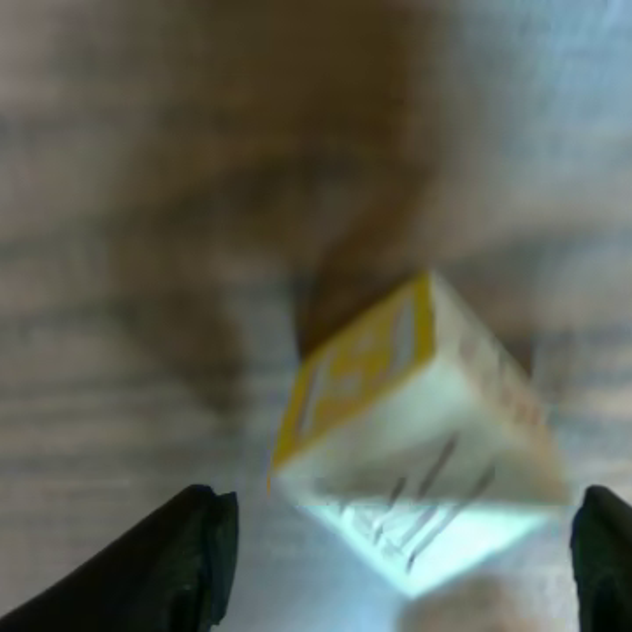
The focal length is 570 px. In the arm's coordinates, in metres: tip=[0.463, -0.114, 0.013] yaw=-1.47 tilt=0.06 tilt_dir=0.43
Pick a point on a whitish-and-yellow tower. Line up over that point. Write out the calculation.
Whitish-and-yellow tower: at (418, 438)
Where the gripper would land: (379, 519)
Gap right in the picture ≈ 0.005 m
Gap up in the picture ≈ 0.027 m
Picture right, in the arm's axes = (cos(yaw), sin(yaw)) = (cos(-1.47), sin(-1.47)) = (0.101, -0.995)
Picture up, in the arm's axes = (-sin(yaw), cos(yaw)) = (0.995, 0.101)
Move = gap right * picture right + gap up * picture up = 0.005 * (0.101, -0.995) + 0.027 * (0.995, 0.101) = (0.027, -0.002) m
Goal = tip + move = (0.463, -0.114) + (0.027, -0.002) = (0.490, -0.116) m
Distance to move = sqrt(0.027^2 + (-0.002)^2) = 0.027 m
Lined up already (within 0.02 m)? 0.027 >= 0.02, so no
